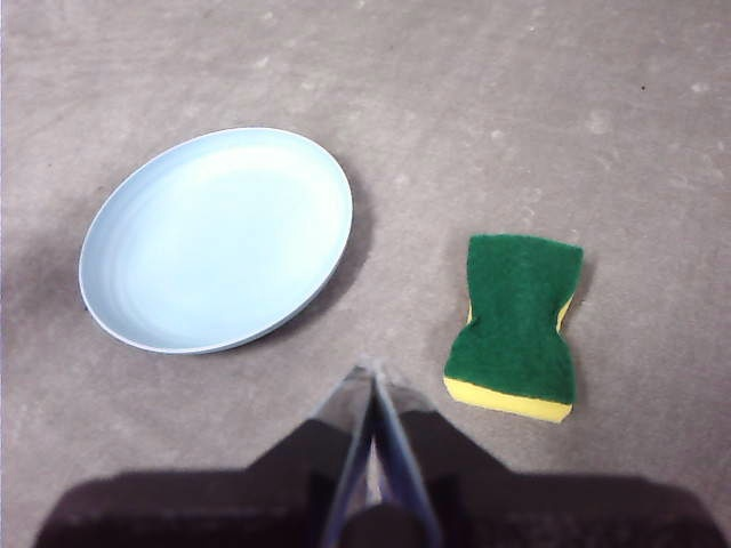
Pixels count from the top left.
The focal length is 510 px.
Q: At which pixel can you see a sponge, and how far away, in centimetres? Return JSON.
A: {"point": [515, 325], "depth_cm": 28}
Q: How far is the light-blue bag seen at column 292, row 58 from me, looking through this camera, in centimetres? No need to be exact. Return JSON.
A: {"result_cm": null}
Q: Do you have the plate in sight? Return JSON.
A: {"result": true}
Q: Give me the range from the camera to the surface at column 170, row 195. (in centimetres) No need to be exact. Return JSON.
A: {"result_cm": 42}
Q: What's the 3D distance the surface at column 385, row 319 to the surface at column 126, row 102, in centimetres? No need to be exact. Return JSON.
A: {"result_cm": 37}
